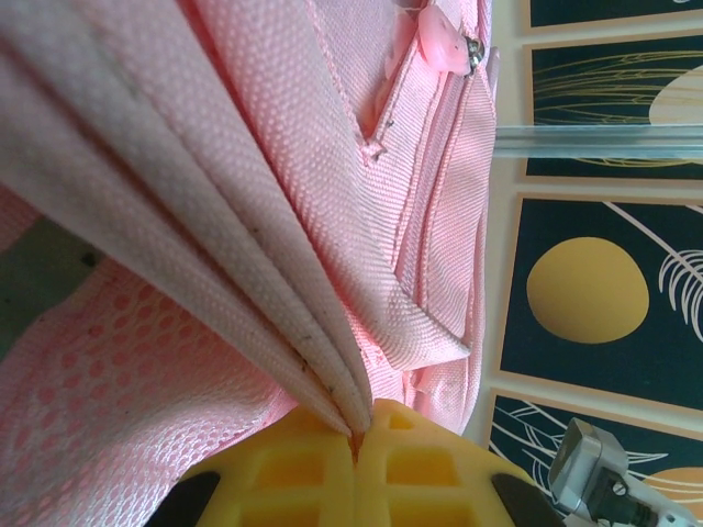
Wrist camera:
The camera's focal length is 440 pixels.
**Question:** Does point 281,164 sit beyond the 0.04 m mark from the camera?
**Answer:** Yes

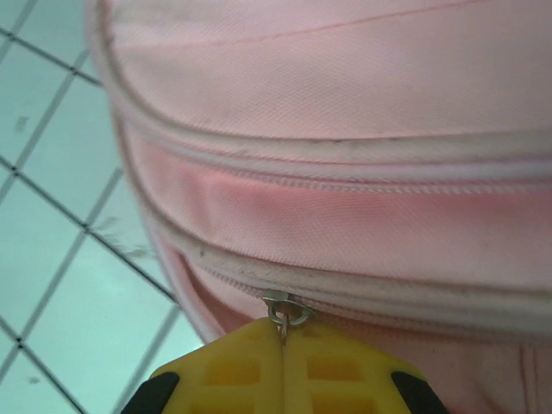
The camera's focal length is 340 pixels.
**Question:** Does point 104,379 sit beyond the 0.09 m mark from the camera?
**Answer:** Yes

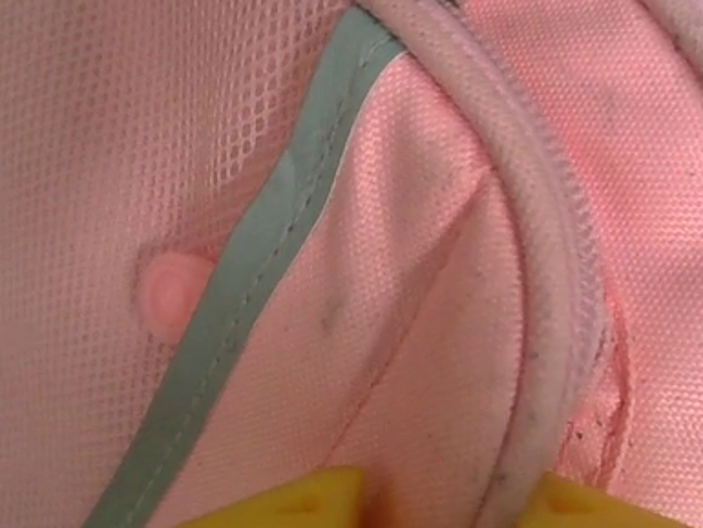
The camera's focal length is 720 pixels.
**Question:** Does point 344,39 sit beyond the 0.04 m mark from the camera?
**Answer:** Yes

